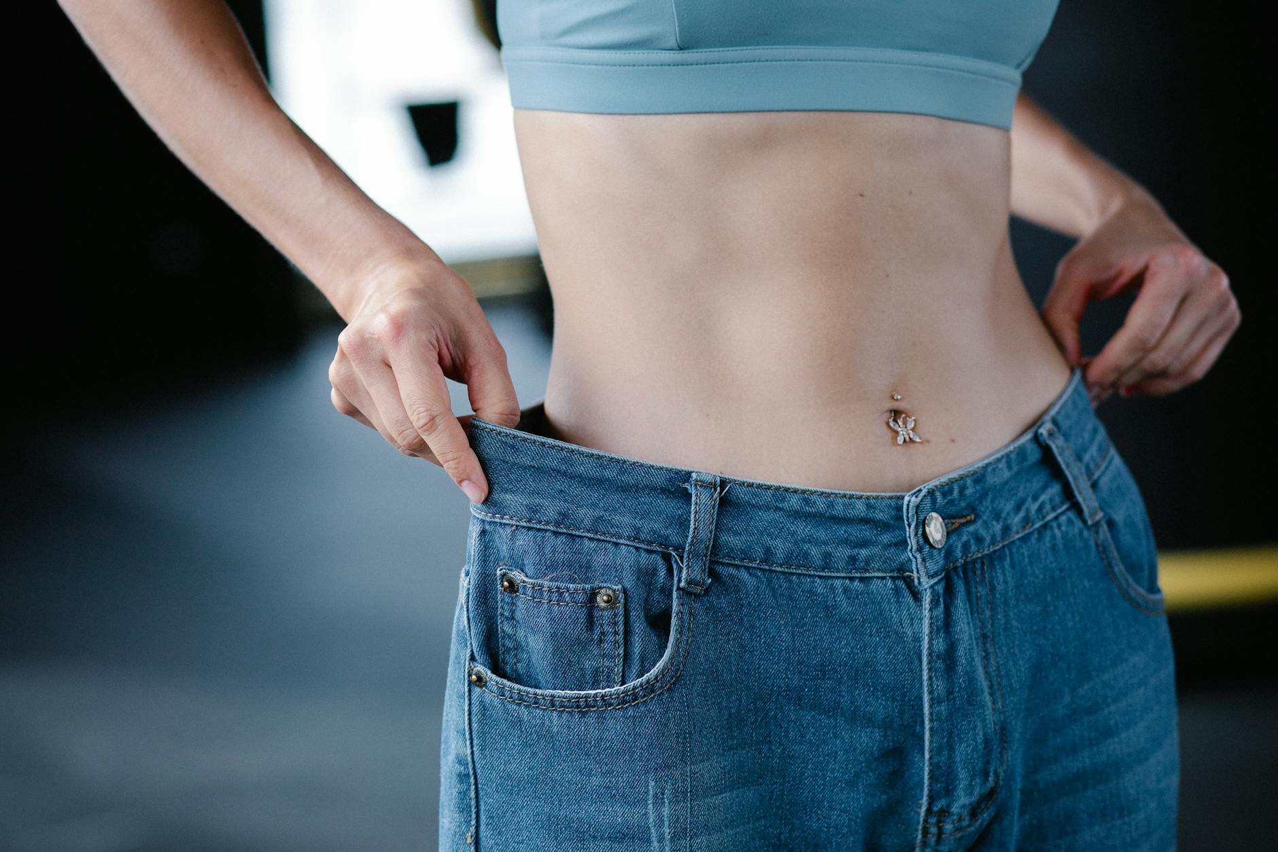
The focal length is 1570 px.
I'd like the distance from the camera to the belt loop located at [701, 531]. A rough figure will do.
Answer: 76 cm
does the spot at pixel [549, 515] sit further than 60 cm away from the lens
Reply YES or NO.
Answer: YES
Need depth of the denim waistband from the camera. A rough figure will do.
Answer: 79 cm
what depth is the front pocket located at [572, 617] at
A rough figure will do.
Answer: 75 cm
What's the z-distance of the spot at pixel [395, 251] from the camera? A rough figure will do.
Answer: 76 cm
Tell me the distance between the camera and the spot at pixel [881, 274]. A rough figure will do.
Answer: 85 cm
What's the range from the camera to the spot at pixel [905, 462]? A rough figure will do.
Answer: 84 cm
